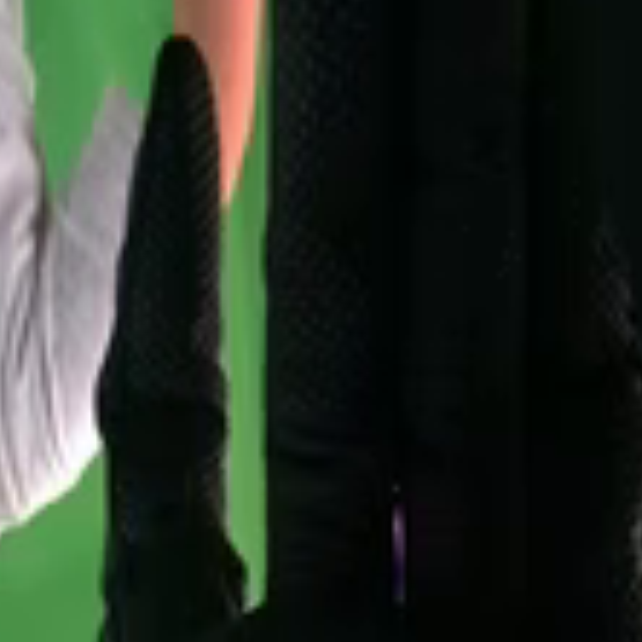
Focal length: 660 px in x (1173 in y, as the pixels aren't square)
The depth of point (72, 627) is 1.36 meters.
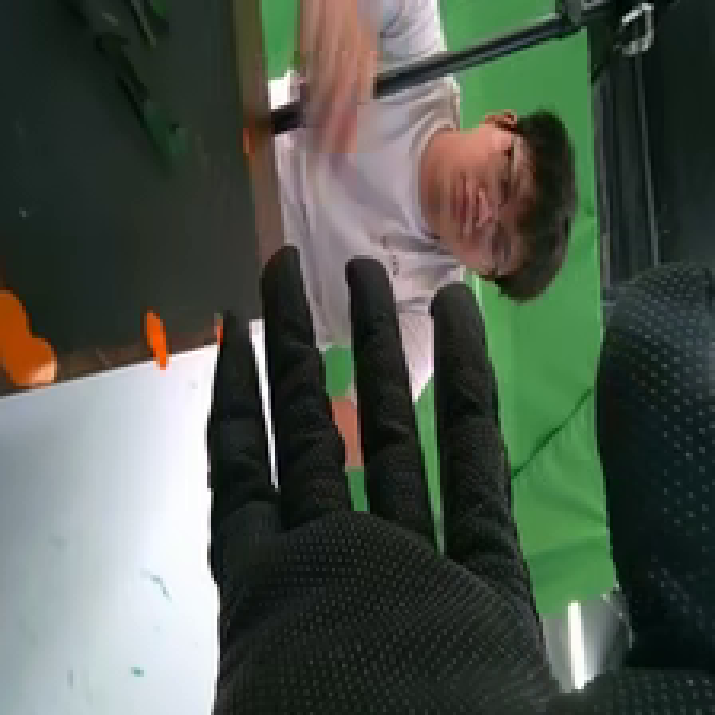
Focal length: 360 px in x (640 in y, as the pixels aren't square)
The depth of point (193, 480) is 0.24 meters.
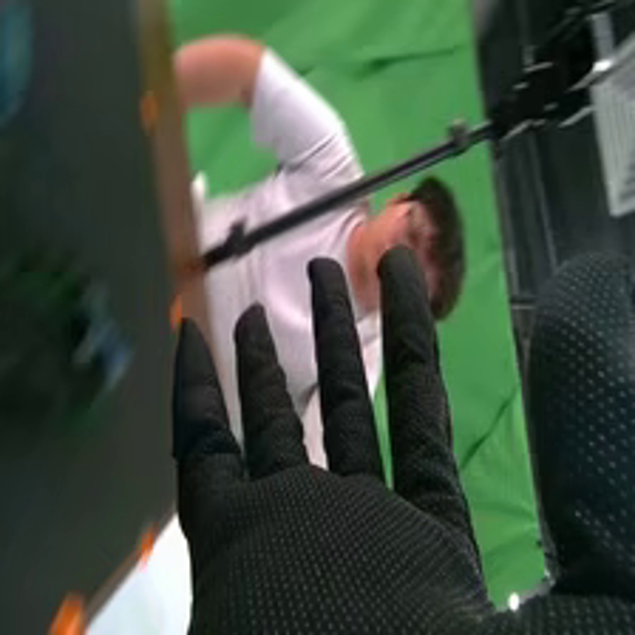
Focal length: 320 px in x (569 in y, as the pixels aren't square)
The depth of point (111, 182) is 0.30 meters.
